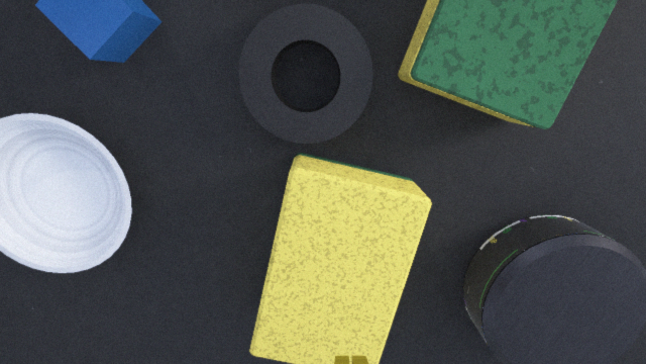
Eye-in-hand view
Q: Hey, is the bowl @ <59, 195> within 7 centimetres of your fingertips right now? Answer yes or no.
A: no
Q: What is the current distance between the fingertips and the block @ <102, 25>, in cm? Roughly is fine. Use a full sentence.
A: The Euclidean distance from the gripper fingertips to the block @ <102, 25> is 16 centimetres.
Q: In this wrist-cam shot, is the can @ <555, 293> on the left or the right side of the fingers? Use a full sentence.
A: In this image, the can @ <555, 293> sits on the gripper's right.
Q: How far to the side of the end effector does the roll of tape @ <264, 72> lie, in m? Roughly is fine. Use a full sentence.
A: Taken left-right from the claw, the roll of tape @ <264, 72> is located 0.03 metres to the left.
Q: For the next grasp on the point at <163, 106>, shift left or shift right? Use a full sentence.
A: Aligning the TCP with the point at <163, 106> requires a shift to the left.
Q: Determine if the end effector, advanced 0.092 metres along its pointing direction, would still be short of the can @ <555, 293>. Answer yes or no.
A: no
